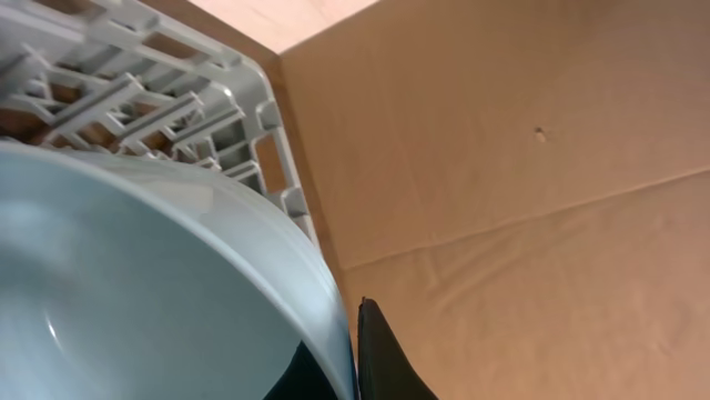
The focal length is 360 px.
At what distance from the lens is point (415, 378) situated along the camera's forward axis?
6.1 centimetres

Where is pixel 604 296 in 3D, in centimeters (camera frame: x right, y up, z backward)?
(35.1, -13.6, -49.6)

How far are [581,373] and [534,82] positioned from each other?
0.422 metres

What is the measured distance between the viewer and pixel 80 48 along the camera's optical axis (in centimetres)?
24.8

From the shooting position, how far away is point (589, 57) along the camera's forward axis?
487 millimetres

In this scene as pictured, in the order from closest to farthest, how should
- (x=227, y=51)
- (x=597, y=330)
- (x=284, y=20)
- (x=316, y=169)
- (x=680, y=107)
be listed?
(x=227, y=51) < (x=680, y=107) < (x=597, y=330) < (x=284, y=20) < (x=316, y=169)

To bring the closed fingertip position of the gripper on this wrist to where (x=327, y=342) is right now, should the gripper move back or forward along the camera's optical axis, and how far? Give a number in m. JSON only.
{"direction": "back", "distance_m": 0.022}

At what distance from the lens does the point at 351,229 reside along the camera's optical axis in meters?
0.628

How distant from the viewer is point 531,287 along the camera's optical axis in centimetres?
52.9

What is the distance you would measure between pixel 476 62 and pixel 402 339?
457 mm

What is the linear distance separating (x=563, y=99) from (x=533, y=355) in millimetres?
374

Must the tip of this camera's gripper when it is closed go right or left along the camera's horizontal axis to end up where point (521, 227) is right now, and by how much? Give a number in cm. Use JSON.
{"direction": "right", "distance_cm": 25.2}

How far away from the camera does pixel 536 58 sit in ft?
1.675

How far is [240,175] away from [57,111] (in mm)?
154

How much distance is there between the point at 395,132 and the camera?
591 mm

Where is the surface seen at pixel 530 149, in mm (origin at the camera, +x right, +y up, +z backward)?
(260, 70, -520)

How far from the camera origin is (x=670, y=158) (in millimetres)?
461

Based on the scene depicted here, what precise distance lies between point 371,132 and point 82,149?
1.373 ft

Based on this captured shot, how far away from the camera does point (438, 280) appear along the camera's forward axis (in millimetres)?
578

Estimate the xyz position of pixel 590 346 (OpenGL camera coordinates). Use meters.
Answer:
(0.338, -0.209, -0.505)

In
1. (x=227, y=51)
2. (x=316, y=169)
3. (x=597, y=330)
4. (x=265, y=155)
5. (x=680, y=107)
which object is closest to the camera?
(x=227, y=51)

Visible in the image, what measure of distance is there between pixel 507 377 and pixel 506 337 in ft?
0.205

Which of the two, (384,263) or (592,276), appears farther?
(384,263)

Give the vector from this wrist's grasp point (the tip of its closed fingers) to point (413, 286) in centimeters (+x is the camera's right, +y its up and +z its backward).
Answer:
(10.2, -11.0, -49.9)

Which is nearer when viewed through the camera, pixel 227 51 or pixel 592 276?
pixel 227 51

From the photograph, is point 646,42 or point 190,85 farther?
point 646,42

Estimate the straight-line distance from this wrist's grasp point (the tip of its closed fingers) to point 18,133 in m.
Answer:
0.268
